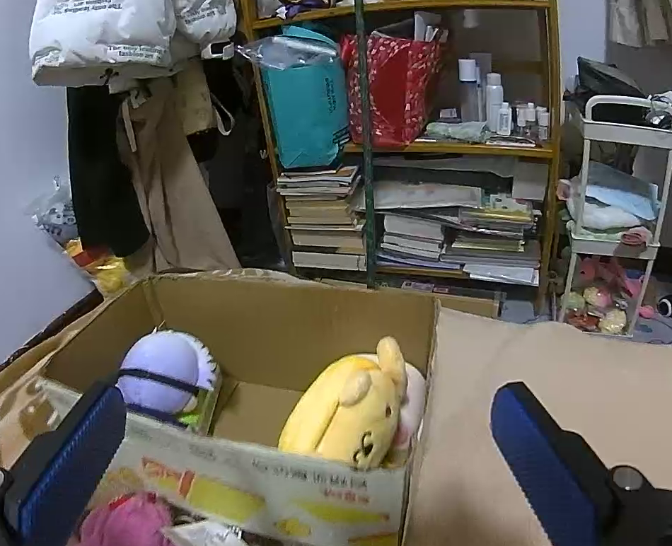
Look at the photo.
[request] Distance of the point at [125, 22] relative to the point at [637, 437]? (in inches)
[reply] About 36.5 in, straight-line.
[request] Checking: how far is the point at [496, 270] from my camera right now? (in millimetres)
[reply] About 1026 mm from the camera.
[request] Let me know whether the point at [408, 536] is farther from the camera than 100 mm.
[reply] yes
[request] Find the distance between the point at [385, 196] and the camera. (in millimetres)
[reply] Looks like 1036 mm.
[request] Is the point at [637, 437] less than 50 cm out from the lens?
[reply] yes
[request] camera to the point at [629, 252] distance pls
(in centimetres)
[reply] Maybe 71.9 cm.
